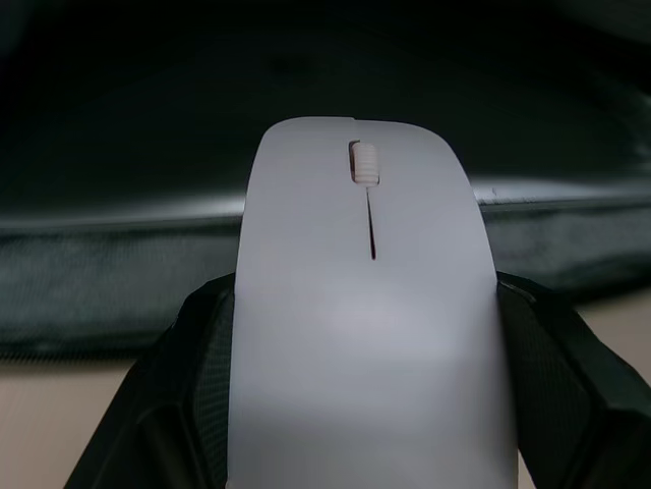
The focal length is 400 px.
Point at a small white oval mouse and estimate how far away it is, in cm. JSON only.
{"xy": [369, 382], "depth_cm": 7.5}
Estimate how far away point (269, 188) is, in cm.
9.7
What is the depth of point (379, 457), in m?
0.07
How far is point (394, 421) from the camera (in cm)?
7.3
